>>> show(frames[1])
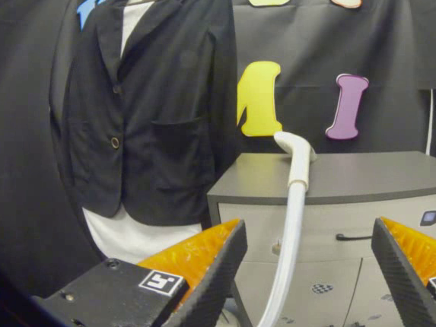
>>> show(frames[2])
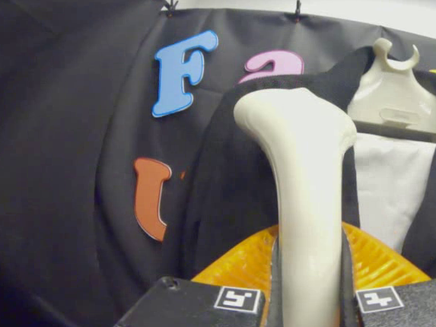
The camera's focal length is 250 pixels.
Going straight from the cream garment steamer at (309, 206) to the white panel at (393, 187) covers 12.4 cm.
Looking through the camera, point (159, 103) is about 76.8 cm away.
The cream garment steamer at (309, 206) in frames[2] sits 10.9 cm from the camera.
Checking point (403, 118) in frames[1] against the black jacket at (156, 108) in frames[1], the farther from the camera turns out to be point (403, 118) in frames[1].
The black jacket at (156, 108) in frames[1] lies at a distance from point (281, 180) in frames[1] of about 29.2 cm.
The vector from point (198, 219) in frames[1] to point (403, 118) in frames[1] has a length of 85.3 cm.
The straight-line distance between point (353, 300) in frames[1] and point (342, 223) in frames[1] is 26.3 cm.
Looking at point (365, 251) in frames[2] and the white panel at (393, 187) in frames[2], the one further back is the white panel at (393, 187) in frames[2].
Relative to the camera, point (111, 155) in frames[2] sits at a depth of 74.6 cm.
